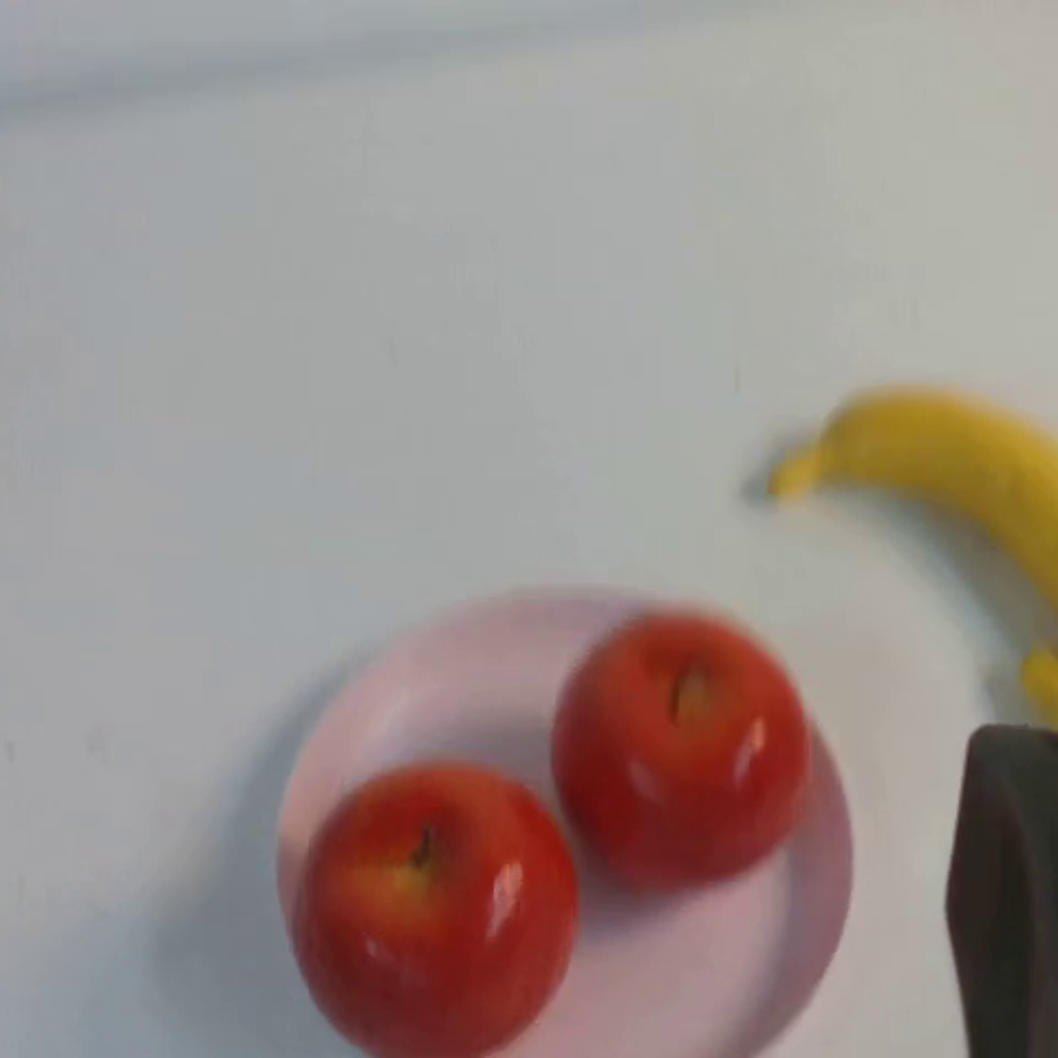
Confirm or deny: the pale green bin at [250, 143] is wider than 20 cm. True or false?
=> This photo doesn't show any pale green bin.
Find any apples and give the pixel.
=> [679, 748]
